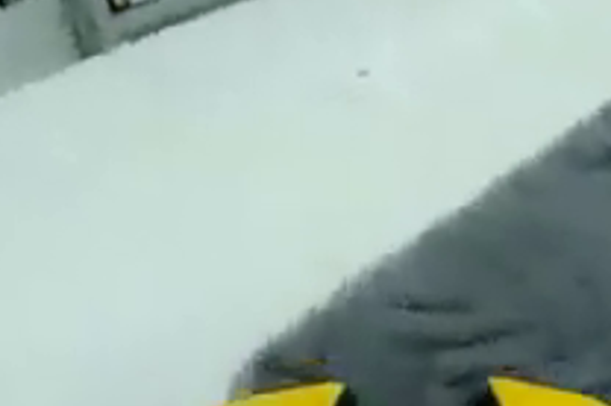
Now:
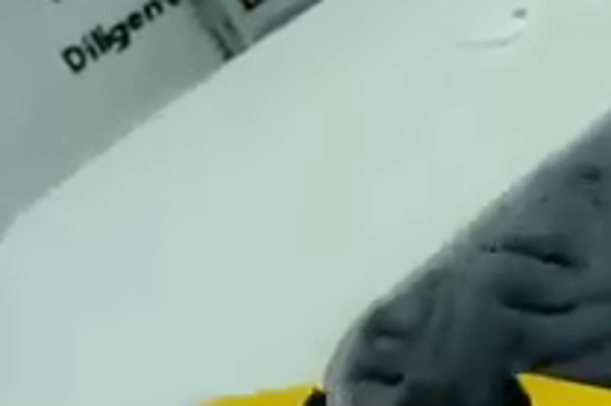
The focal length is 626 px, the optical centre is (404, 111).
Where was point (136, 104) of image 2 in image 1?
out of view
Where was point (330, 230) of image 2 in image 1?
[177, 225]
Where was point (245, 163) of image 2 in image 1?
[99, 155]
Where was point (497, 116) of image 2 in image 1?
[343, 152]
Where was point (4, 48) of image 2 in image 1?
out of view
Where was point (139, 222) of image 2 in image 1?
out of view
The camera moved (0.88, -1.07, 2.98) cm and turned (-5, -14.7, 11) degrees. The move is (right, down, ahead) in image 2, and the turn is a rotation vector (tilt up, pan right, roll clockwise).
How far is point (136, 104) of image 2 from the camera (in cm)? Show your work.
In image 1: out of view, so can't triangulate
Estimated depth ≈ 233.8 cm
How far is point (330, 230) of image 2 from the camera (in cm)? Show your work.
In image 1: (177, 225)
Lens distortion: too large to triangulate
Estimated depth ≈ 26.1 cm
